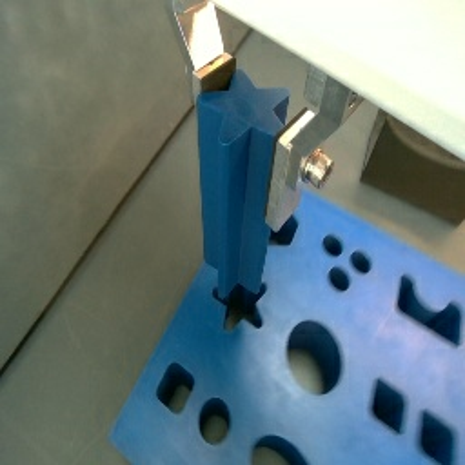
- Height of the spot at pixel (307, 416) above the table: 0.047 meters
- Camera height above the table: 0.260 meters
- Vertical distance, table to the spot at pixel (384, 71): 0.221 meters
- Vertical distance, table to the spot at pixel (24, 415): 0.000 meters
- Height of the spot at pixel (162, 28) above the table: 0.072 meters
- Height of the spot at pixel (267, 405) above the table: 0.047 meters
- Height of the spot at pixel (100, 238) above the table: 0.000 meters
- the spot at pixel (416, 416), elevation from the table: 0.047 meters
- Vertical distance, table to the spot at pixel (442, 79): 0.223 meters
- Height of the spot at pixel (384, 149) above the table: 0.043 meters
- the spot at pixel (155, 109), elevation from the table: 0.028 meters
